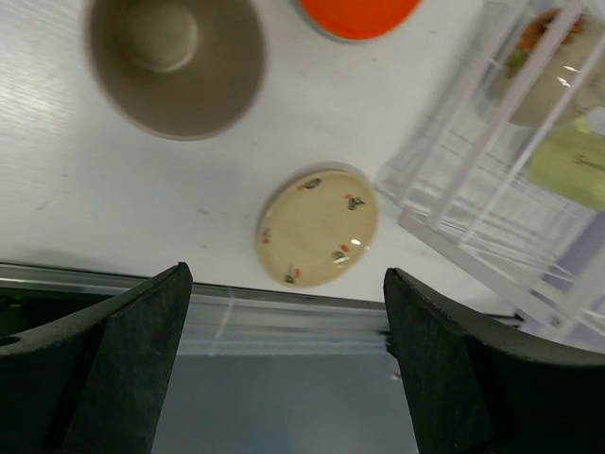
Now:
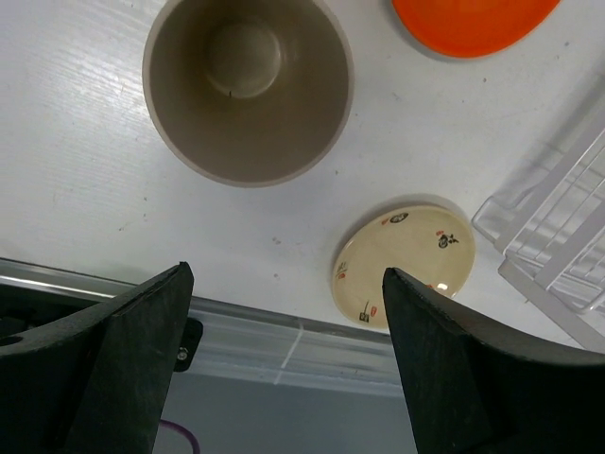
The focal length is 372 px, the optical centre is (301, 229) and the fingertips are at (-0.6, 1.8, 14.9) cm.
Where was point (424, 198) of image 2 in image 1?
[332, 165]
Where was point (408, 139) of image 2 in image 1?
[315, 112]
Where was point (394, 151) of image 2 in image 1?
[304, 123]
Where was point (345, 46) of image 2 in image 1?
[260, 22]
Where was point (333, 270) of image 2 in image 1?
[257, 237]
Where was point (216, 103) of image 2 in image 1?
[137, 75]
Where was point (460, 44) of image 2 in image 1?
[351, 28]
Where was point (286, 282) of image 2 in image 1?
[214, 252]
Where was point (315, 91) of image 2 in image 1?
[233, 60]
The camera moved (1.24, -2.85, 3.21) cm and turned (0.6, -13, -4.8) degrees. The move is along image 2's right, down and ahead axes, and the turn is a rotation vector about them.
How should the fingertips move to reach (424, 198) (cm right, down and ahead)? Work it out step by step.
Same point in image 1: (332, 165)
Lens distortion: small
With the camera's turn undone = (332, 165) rotated by (-0.6, 13, 4.8) degrees = (425, 173)
Parallax in y = 173 - 198 = -25 px
Pixels from centre = 173 - 229 = -56 px
Depth = (focal length * move down - pixels from centre * move ahead) / parallax = (372 * (-2.85) - (-56) * 3.21) / (-25) = (-1060.2 - (-179.76)) / (-25) = -880.44 / (-25) = 35.2 cm
Right of the camera ~ 11.8 cm
Down from the camera ~ -3.0 cm
From the fingertips = (right, down, depth) - fingertips = (11.8, -3.0, 35.2) - (-0.6, 1.8, 14.9) = (12.4, -4.8, 20.3) cm
Between the fingers? no
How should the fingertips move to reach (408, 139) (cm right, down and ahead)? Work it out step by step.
Same point in image 1: (315, 112)
Lens distortion: small
With the camera's turn undone = (315, 112) rotated by (-0.6, 13, 4.8) degrees = (412, 117)
Parallax in y = 117 - 139 = -22 px
Pixels from centre = 117 - 229 = -112 px
Depth = (focal length * move down - pixels from centre * move ahead) / parallax = (372 * (-2.85) - (-112) * 3.21) / (-22) = (-1060.2 - (-359.52)) / (-22) = -700.68 / (-22) = 31.8 cm
Right of the camera ~ 9.3 cm
Down from the camera ~ -7.7 cm
From the fingertips = (right, down, depth) - fingertips = (9.3, -7.7, 31.8) - (-0.6, 1.8, 14.9) = (9.9, -9.5, 16.9) cm
Between the fingers? no
